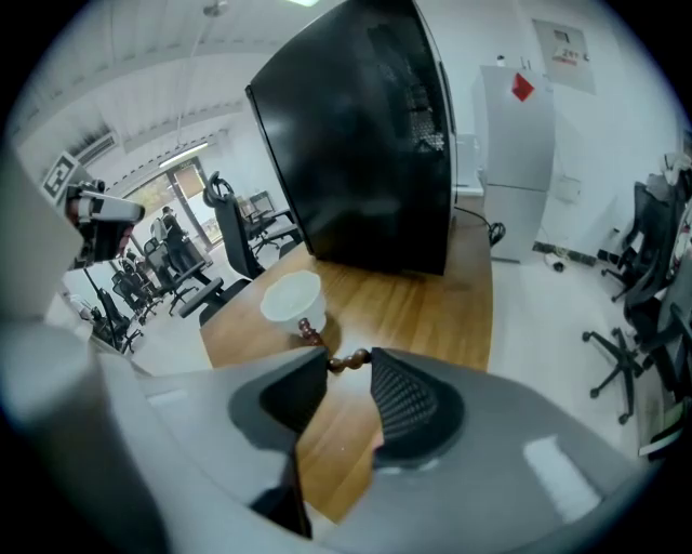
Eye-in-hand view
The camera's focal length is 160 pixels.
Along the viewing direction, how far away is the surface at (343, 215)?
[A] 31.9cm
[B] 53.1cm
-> A
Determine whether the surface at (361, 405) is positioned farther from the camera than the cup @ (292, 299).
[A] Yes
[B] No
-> B
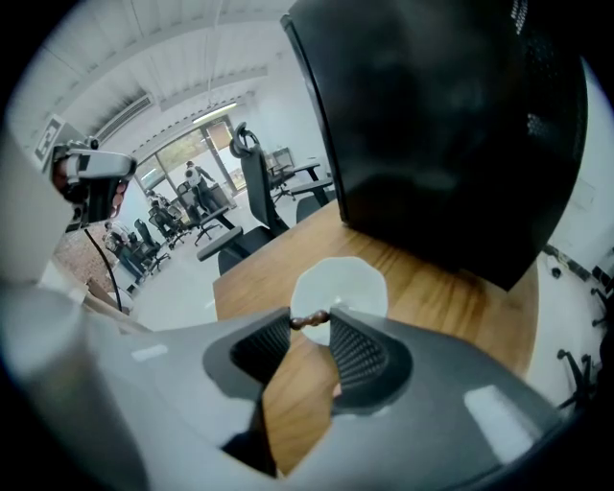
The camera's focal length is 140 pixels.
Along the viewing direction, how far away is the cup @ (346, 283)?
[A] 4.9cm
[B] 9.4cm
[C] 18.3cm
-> C
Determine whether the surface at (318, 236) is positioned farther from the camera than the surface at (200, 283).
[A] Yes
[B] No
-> B
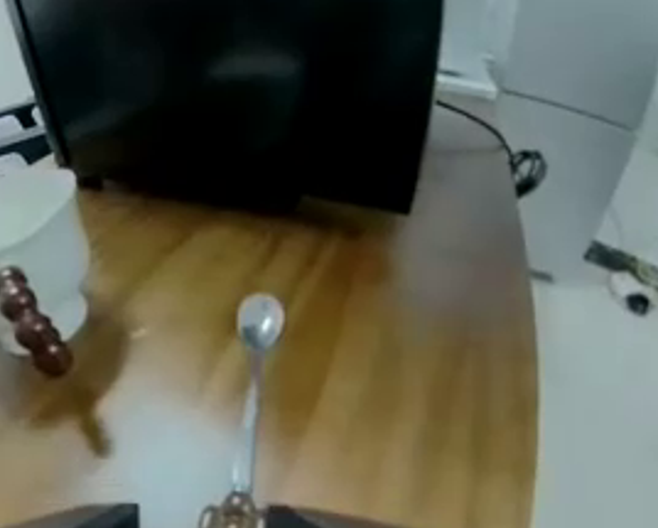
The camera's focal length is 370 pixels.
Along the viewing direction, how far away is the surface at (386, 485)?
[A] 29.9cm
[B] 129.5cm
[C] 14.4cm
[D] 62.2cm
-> C
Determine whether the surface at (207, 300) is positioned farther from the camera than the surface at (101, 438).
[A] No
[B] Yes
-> B
